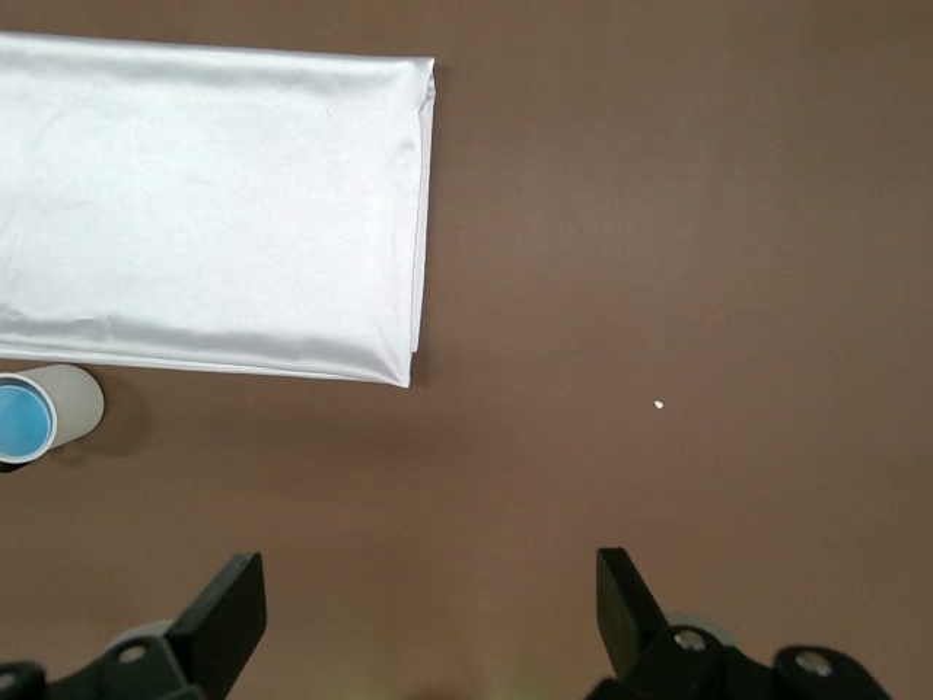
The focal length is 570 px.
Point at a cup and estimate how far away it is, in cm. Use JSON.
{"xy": [50, 404], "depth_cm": 56.7}
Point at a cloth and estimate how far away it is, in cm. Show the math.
Position in the image: (215, 207)
Opposite edges: (198, 370), (218, 48)
Span in the image = √((218 − 198)² + (370 − 48)²) = 323 px
Physical span ≈ 34.8 cm
Depth = focal length × physical span ÷ span in the image = 570 × 34.8 ÷ 323 = 61.4 cm
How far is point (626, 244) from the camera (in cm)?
61.6
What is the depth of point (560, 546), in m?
0.67
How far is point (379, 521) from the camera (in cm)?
66.7
